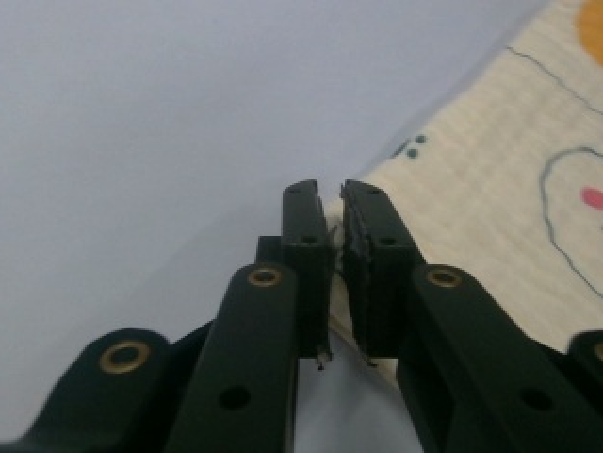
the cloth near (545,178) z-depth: 144 millimetres.
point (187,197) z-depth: 126 millimetres.
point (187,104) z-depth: 140 millimetres.
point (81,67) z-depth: 143 millimetres.
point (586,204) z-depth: 142 millimetres.
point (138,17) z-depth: 154 millimetres.
